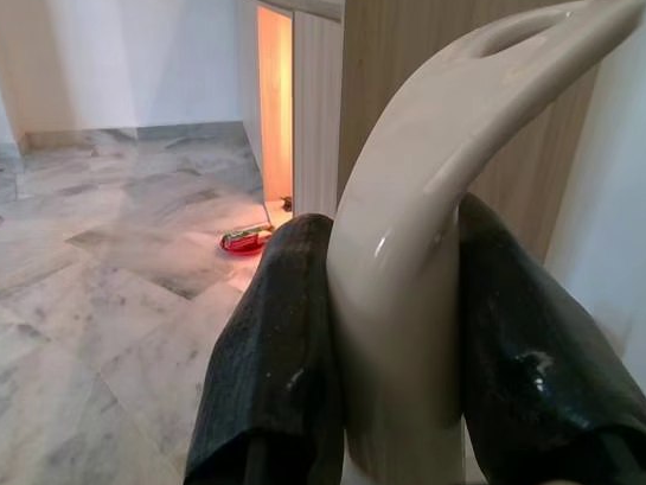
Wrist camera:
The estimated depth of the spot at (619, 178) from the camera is 79.1 centimetres.
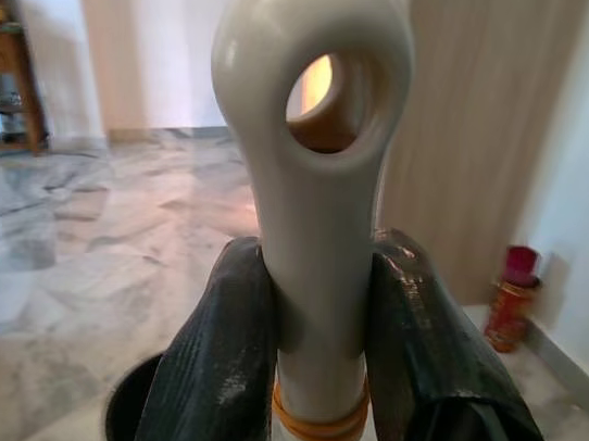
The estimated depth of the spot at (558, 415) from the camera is 106.7 centimetres.
